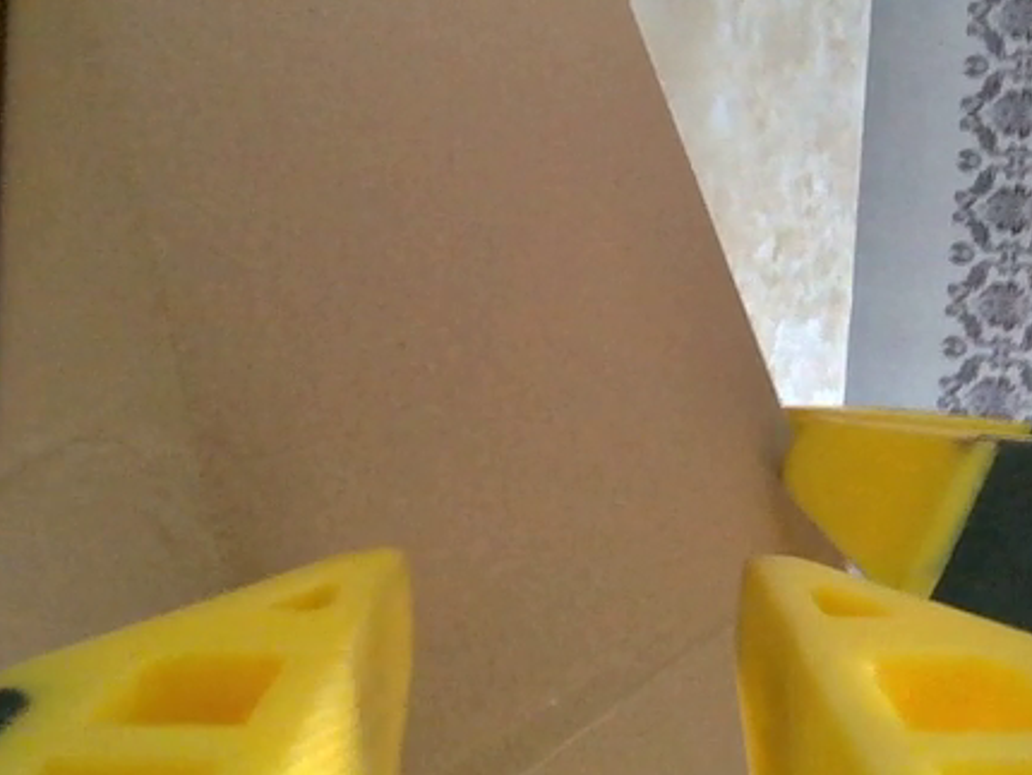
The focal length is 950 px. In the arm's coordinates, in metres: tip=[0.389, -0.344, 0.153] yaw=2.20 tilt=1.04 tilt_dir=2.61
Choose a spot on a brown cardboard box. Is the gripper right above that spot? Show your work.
Brown cardboard box: pixel (272, 233)
Spot straight below the gripper: (318, 521)
Gap right in the picture ≈ 0.008 m, ignoring height (the point only appears left of the landing spot because of the viewpoint)
Gap up in the picture ≈ 0.034 m
Picture right, in the arm's axes = (cos(yaw), sin(yaw)) = (cos(2.20), sin(2.20)) = (-0.589, 0.808)
Picture up, in the arm's axes = (-sin(yaw), cos(yaw)) = (-0.808, -0.589)
Move = gap right × picture right + gap up × picture up = 0.008 × (-0.589, 0.808) + 0.034 × (-0.808, -0.589) = (-0.032, -0.014) m
Target = tip + move = (0.389, -0.344) + (-0.032, -0.014) = (0.357, -0.358) m
Length of the move = √((-0.032)² + (-0.014)²) = 0.035 m
Lined up (within 0.02 m)? 0.035 ≥ 0.02, so no
